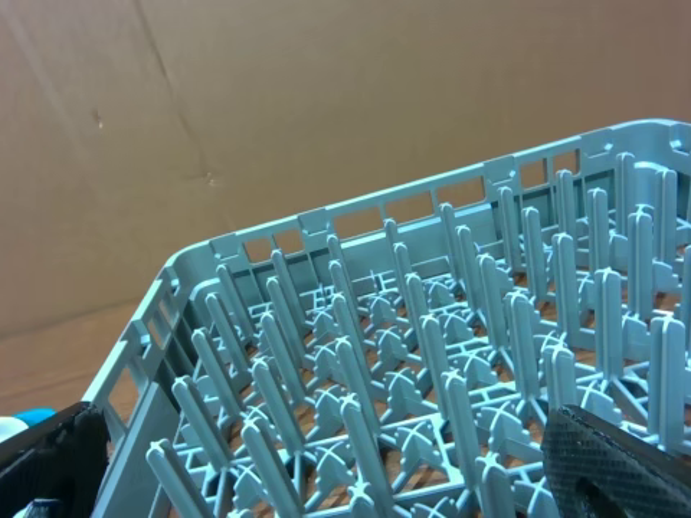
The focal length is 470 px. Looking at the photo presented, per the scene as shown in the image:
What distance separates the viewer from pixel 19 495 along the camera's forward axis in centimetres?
6.7

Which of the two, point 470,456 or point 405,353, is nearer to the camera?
point 470,456

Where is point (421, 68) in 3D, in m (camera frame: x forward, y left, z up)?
(0.544, -0.087, 0.221)

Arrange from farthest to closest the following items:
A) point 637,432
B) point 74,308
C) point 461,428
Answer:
1. point 74,308
2. point 637,432
3. point 461,428

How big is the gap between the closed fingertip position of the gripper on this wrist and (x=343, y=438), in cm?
24.1

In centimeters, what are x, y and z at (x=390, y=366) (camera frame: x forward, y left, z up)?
(38.3, -3.7, -8.7)

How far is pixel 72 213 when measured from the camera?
0.595 metres

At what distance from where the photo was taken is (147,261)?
63.1 centimetres

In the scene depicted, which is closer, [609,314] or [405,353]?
[609,314]

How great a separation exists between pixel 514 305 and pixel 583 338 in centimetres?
9.2

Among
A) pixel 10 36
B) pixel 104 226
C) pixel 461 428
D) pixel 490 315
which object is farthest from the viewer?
pixel 104 226

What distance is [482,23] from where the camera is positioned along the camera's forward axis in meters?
0.528

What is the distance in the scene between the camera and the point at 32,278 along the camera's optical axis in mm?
632

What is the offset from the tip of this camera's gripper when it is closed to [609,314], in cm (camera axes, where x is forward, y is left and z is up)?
(20.1, -16.8, 0.0)

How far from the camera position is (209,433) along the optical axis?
1.008 feet

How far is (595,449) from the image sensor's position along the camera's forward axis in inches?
3.16

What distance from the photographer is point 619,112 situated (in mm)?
581

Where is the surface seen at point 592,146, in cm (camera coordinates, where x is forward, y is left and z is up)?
(44.9, -23.3, 10.7)

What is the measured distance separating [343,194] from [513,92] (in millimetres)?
237

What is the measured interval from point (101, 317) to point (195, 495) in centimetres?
45.6

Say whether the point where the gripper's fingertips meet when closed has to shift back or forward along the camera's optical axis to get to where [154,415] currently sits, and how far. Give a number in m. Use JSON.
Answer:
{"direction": "forward", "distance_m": 0.240}

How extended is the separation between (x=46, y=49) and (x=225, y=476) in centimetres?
50.4

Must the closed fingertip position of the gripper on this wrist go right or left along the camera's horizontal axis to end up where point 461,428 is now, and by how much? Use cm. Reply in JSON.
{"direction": "right", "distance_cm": 6.5}

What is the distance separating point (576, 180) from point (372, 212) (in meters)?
0.213

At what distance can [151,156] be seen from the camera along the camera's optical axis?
1.869 feet

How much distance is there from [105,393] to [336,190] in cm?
38.6

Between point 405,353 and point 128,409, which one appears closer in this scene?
point 405,353
